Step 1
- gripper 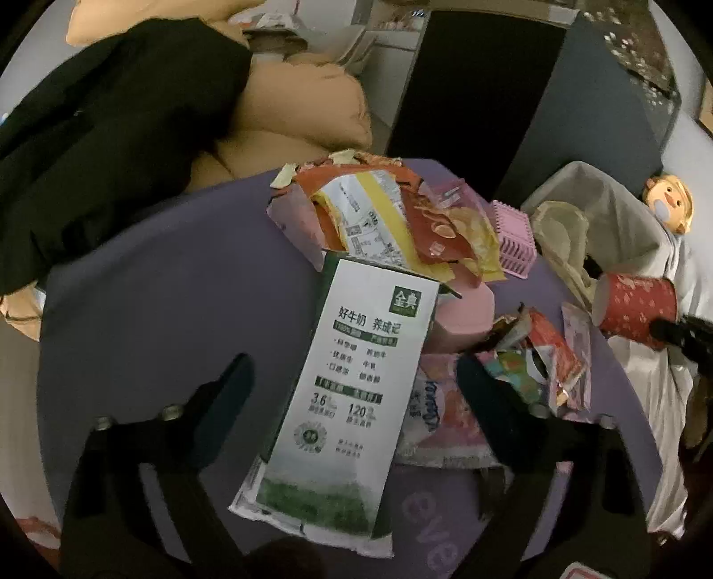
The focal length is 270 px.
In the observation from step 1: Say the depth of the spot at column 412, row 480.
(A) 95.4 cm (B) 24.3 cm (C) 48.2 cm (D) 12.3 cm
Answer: (D) 12.3 cm
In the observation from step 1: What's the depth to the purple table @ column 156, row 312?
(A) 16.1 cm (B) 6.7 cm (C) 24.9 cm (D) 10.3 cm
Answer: (A) 16.1 cm
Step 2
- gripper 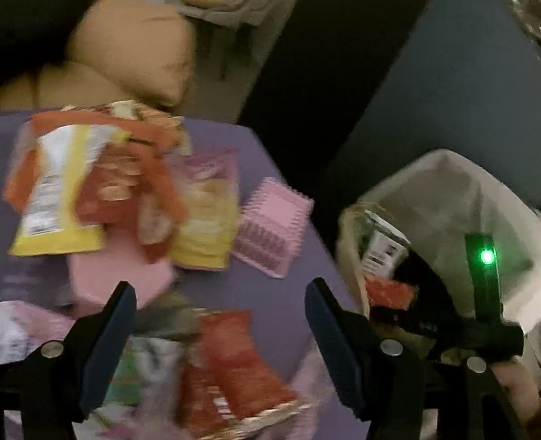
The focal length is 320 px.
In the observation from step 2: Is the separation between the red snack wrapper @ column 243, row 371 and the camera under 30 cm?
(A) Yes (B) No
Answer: (A) Yes
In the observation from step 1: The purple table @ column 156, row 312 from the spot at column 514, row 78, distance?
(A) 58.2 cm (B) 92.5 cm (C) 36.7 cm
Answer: (A) 58.2 cm
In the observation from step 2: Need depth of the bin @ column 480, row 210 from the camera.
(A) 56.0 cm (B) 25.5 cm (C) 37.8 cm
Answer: (C) 37.8 cm
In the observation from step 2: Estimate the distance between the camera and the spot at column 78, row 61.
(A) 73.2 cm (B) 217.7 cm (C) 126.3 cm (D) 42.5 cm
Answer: (D) 42.5 cm
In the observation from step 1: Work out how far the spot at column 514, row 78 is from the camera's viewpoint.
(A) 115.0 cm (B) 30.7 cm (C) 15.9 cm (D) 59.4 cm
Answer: (B) 30.7 cm
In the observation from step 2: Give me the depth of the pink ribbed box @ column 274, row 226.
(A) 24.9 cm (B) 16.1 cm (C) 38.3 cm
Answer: (A) 24.9 cm
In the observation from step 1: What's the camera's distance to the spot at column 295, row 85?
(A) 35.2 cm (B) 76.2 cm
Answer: (A) 35.2 cm
